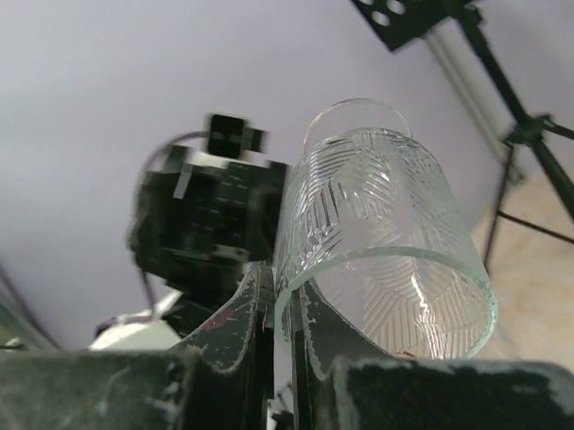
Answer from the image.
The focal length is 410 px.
[INFO] depth reading for point (166, 110) (millimeters): 786
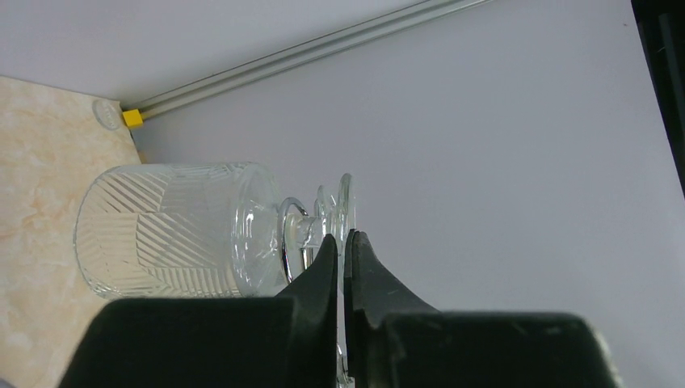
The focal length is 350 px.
[INFO] depth reading for point (317, 185) (millimeters): 687
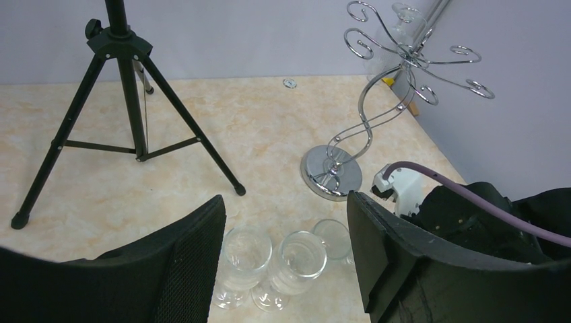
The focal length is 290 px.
[INFO] depth reading for point (556, 33) (millimeters): 642
